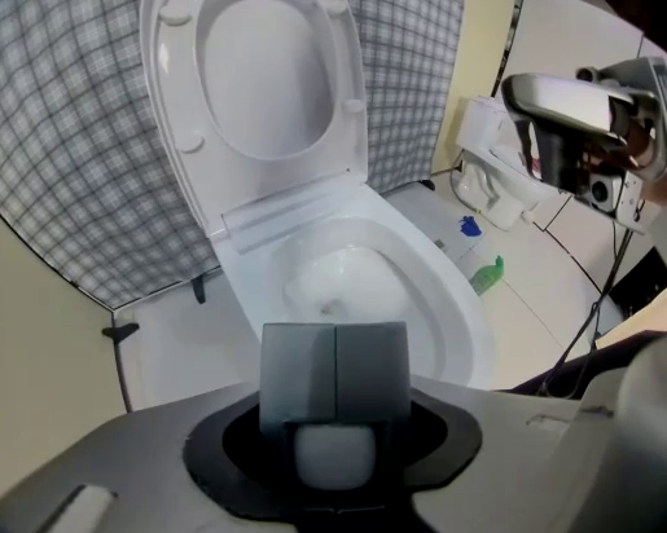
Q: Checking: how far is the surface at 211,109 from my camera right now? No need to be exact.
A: 23 cm
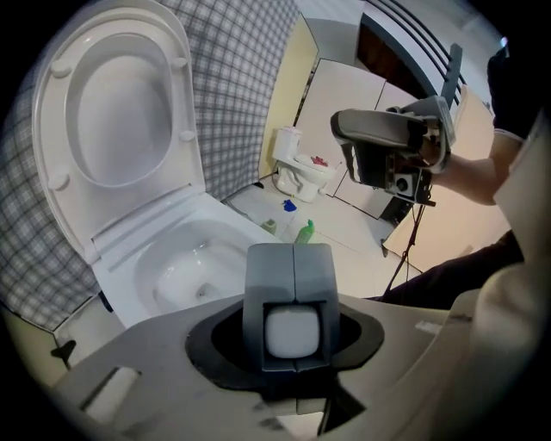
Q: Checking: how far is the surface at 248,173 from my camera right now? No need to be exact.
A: 113 cm
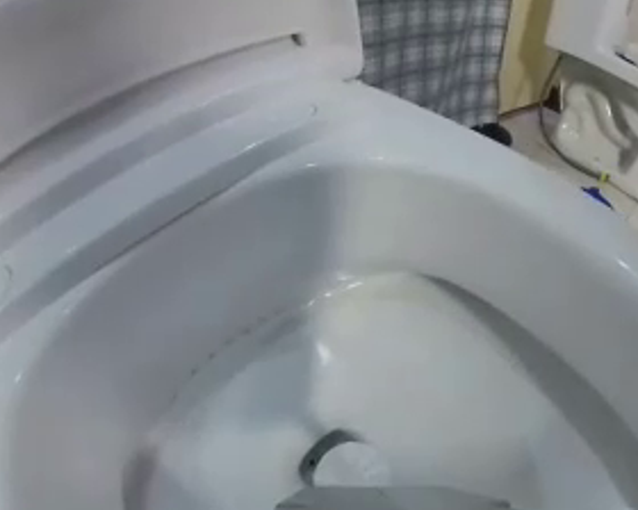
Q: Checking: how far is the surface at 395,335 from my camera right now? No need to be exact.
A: 26 cm
